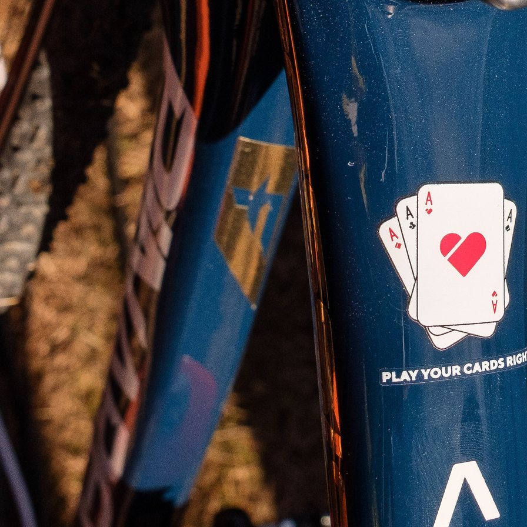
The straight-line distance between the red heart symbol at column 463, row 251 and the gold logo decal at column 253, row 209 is 9.2 centimetres.
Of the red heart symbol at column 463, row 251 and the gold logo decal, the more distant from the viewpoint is the gold logo decal.
